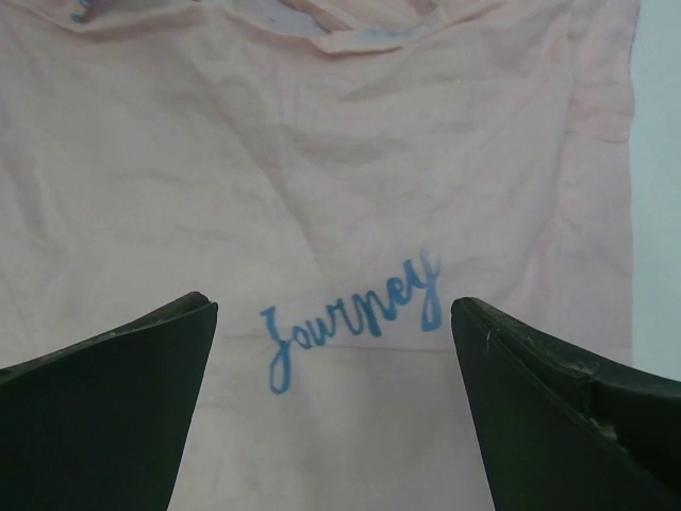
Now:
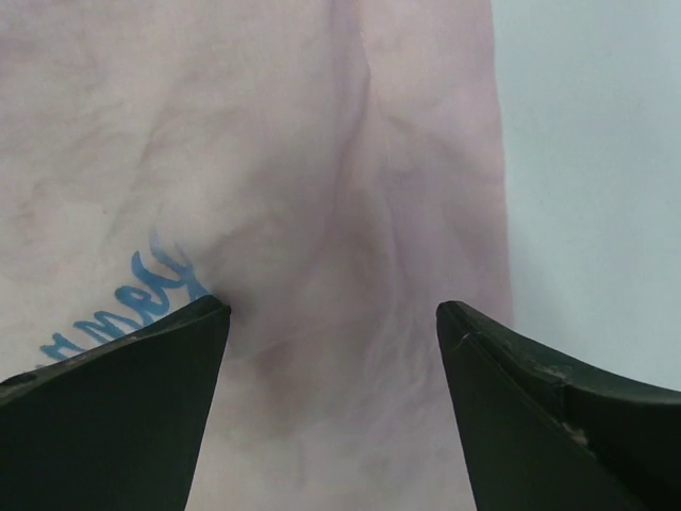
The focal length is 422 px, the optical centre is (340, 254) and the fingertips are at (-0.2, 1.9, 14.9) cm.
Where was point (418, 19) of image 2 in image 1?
[590, 175]
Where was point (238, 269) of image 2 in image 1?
[465, 284]
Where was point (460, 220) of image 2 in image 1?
[602, 292]
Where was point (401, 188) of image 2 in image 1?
[568, 262]
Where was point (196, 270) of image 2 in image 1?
[438, 279]
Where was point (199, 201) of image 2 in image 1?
[456, 238]
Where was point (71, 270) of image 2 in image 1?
[365, 263]
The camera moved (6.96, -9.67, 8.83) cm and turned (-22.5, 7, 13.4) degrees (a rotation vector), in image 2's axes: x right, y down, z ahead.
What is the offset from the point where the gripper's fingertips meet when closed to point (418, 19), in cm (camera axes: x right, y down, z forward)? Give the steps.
In image 1: (590, 175)
Lens distortion: small
Without the rotation = (590, 175) rotated by (22.5, -7, -13.4) degrees = (517, -69)
Shift in x = 517 - 418 = 99 px
Pixels from centre = 517 - 340 = 177 px
Depth = (focal length * move right - pixels from centre * move ahead) / shift = (422 * 6.96 - 177 * 8.83) / 99 = (2937.12 - 1562.91) / 99 = 1374.21 / 99 = 13.9 cm
Right of the camera = (x - centre x) * depth / focal length = (418 - 340) * 13.9 / 422 = 2.6 cm
Down from the camera = (y - centre y) * depth / focal length = (19 - 254) * 13.9 / 422 = -7.7 cm
From the fingertips = (right, down, depth) - fingertips = (2.6, -7.7, 13.9) - (-0.2, 1.9, 14.9) = (2.8, -9.6, -1.0) cm
Would closing now pinch that exact spot? no
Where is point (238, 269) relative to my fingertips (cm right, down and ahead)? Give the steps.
In image 1: (465, 284)
Lens distortion: small
Without the rotation = (465, 284) rotated by (22.5, -7, -13.4) degrees = (400, 91)
Shift in y = 91 - 269 = -178 px
Pixels from centre = 91 - 254 = -163 px
Depth = (focal length * move down - pixels from centre * move ahead) / shift = (422 * (-9.67) - (-163) * 8.83) / (-178) = (-4080.74 - (-1439.29)) / (-178) = -2641.45 / (-178) = 14.8 cm
Right of the camera = (x - centre x) * depth / focal length = (238 - 340) * 14.8 / 422 = -3.6 cm
Down from the camera = (y - centre y) * depth / focal length = (269 - 254) * 14.8 / 422 = 0.5 cm
From the fingertips = (right, down, depth) - fingertips = (-3.6, 0.5, 14.8) - (-0.2, 1.9, 14.9) = (-3.4, -1.4, -0.1) cm
Would closing now pinch that exact spot? maybe
